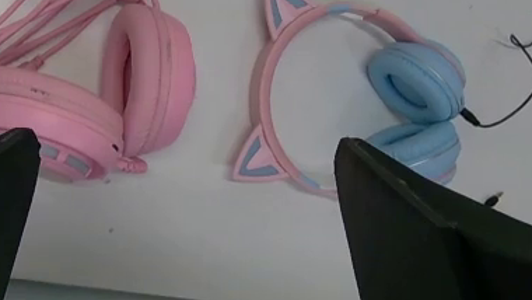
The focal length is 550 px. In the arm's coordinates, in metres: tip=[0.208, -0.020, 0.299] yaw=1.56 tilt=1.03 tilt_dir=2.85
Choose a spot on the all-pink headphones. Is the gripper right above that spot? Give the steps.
All-pink headphones: at (91, 133)
Going straight down, the gripper lands at: (62, 134)
Error right in the image: about 0.018 m
Error up in the image: about 0.001 m
Image right, in the arm's axes = (cos(yaw), sin(yaw)) = (cos(1.56), sin(1.56)) = (0.011, 1.000)
Image up, in the arm's axes = (-sin(yaw), cos(yaw)) = (-1.000, 0.011)
Move = error right * image right + error up * image up = 0.018 * (0.011, 1.000) + 0.001 * (-1.000, 0.011) = (-0.001, 0.018) m
New position = tip + move = (0.208, -0.020) + (-0.001, 0.018) = (0.207, -0.002) m
Distance to move = sqrt((-0.001)^2 + 0.018^2) = 0.018 m
Lined up (within 0.02 m)? 0.018 < 0.02, so yes
